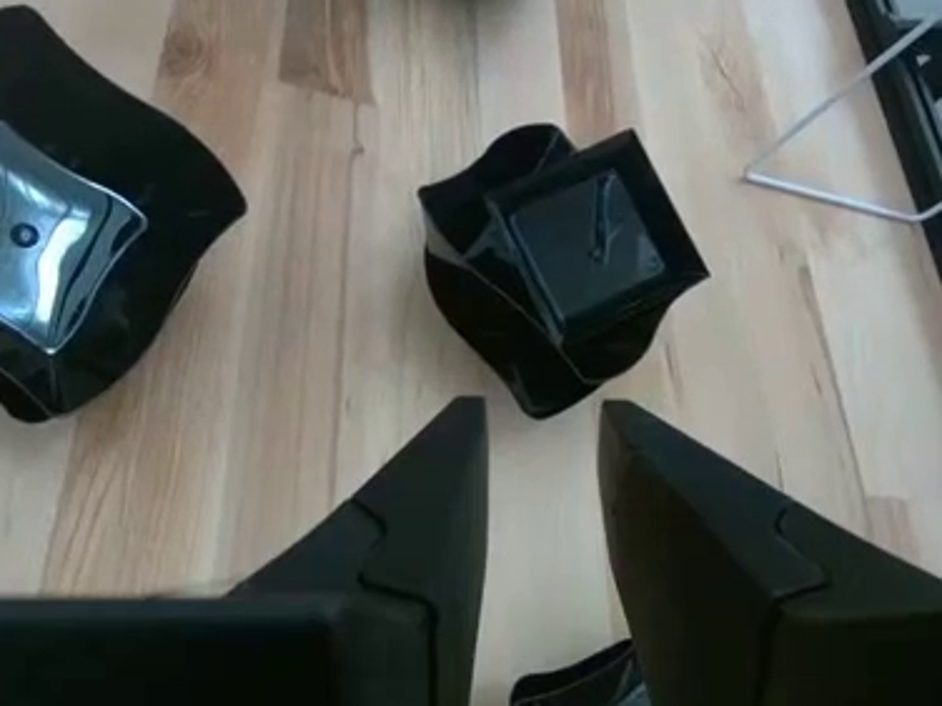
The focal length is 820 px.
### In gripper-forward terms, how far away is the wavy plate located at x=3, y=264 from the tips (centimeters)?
12.5cm

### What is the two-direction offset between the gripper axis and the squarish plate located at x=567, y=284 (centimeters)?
Right: 2.6cm, then down: 4.6cm

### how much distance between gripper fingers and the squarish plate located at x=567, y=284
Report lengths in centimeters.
19.0cm

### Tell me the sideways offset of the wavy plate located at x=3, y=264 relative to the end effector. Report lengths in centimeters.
Left: 14.3cm

